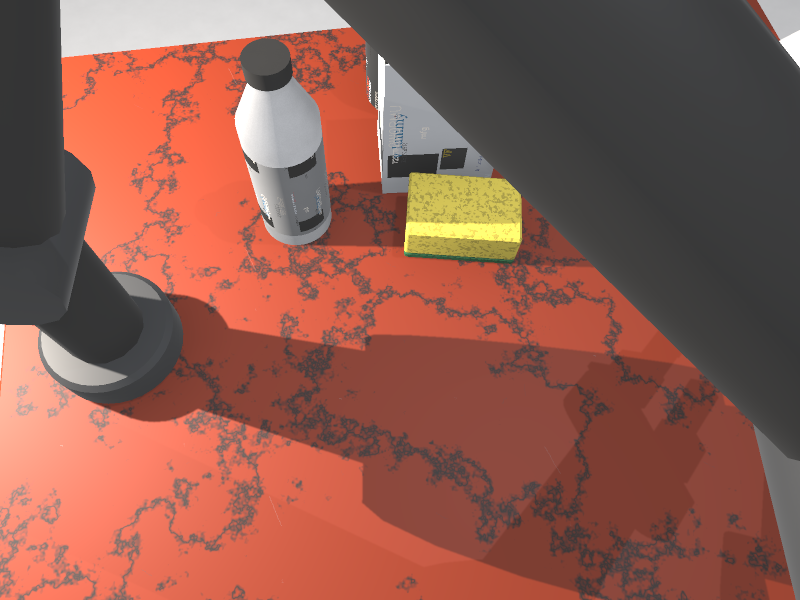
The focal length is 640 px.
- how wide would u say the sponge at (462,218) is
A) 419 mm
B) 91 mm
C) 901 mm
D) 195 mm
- B) 91 mm
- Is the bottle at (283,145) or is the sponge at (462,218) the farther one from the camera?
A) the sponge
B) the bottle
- A) the sponge
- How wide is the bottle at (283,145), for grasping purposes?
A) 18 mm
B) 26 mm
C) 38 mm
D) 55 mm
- D) 55 mm
